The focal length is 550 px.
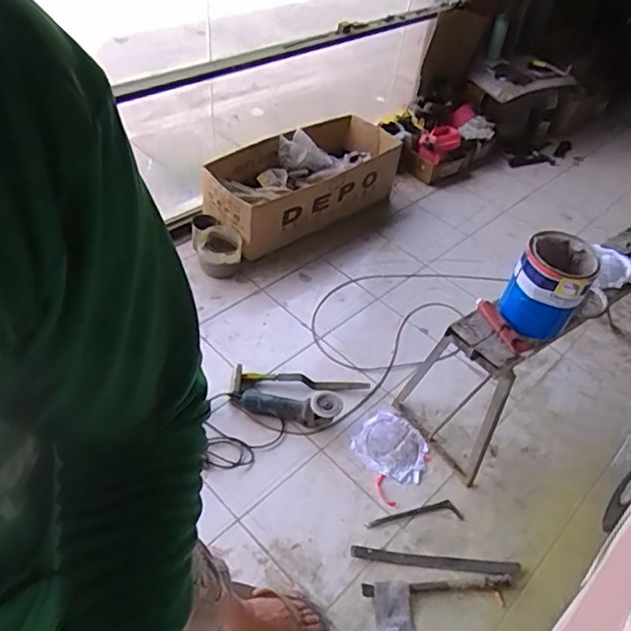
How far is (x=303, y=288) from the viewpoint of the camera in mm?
2174

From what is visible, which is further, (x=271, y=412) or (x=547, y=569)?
(x=271, y=412)

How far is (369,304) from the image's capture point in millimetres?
2141

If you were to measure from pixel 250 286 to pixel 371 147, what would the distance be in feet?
3.620

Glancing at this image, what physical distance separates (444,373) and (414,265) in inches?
22.95

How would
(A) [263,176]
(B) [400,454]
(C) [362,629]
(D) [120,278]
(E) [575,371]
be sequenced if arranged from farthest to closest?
(A) [263,176] > (E) [575,371] > (B) [400,454] > (C) [362,629] > (D) [120,278]

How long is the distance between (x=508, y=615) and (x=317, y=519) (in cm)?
52.4

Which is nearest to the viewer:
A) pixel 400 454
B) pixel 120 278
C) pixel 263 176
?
pixel 120 278

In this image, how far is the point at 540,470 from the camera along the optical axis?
5.496 ft

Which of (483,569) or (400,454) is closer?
(483,569)

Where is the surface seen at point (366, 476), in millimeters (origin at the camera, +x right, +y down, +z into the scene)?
(148, 467, 1592)

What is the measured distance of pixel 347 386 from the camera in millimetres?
1824

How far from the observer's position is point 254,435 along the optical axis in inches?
64.62

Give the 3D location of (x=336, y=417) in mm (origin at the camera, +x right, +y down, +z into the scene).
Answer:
(64, 307, 1652)

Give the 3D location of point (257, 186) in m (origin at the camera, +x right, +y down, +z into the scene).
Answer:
(-0.255, -0.562, 2.392)

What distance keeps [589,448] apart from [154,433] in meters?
1.752

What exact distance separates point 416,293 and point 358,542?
1.078m

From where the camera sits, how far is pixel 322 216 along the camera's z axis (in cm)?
227.8

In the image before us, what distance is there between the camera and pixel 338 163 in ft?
8.501

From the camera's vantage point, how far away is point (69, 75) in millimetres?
195

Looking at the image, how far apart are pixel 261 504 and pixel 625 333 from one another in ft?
5.305

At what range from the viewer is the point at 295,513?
4.874 ft
